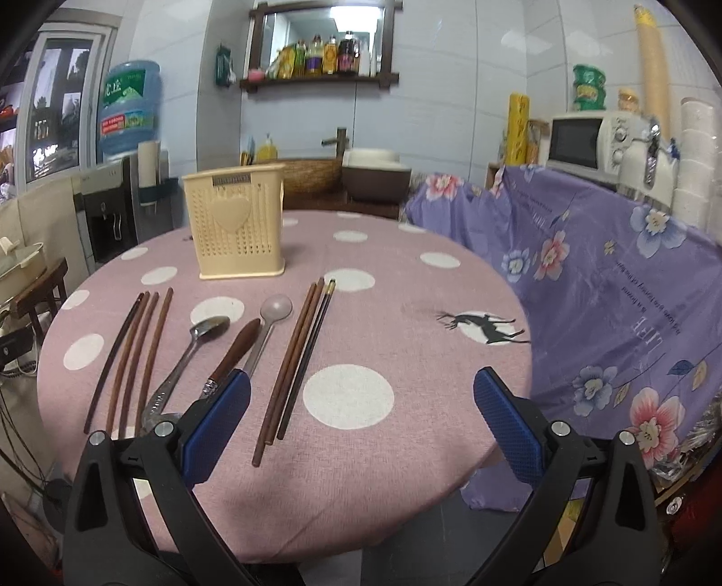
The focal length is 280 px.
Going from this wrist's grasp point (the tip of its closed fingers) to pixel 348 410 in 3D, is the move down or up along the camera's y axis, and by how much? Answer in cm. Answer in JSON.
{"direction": "down", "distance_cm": 5.4}

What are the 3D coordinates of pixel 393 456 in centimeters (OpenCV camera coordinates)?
(2.2, 11.1, 16.2)

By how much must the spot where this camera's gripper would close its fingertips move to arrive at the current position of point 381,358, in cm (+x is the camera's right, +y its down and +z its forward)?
(1.8, 2.6, 12.4)

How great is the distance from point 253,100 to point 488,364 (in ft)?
4.993

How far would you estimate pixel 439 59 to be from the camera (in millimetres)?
974

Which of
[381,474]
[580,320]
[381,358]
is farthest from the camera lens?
[580,320]

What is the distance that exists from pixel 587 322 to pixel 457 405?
0.543 meters

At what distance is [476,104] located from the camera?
1078 mm

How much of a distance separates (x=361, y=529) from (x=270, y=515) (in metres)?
0.054

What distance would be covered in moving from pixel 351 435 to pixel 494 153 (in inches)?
58.25

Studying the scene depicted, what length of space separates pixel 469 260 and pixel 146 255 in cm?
65.5

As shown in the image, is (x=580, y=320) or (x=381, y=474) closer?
(x=381, y=474)

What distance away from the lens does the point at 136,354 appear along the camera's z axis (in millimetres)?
214

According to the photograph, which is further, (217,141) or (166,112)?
(217,141)

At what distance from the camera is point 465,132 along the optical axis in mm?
1159

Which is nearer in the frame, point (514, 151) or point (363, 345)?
point (363, 345)

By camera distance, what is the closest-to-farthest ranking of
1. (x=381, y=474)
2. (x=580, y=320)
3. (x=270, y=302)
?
(x=381, y=474) → (x=270, y=302) → (x=580, y=320)

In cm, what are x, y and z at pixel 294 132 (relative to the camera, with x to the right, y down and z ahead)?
(-33.0, -79.4, 119.4)

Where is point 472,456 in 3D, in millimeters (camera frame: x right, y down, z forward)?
(78, 116, 158)

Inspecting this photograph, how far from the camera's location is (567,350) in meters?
0.538

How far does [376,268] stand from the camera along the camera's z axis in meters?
0.434

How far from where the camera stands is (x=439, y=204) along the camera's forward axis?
0.862 meters

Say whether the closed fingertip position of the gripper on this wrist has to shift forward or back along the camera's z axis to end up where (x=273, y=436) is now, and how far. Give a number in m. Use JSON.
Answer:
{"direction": "forward", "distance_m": 0.039}

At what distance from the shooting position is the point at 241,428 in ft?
0.562

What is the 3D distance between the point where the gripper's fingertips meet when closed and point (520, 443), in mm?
80

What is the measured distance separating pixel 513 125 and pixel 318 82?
36.85 inches

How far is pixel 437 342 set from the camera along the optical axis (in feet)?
0.901
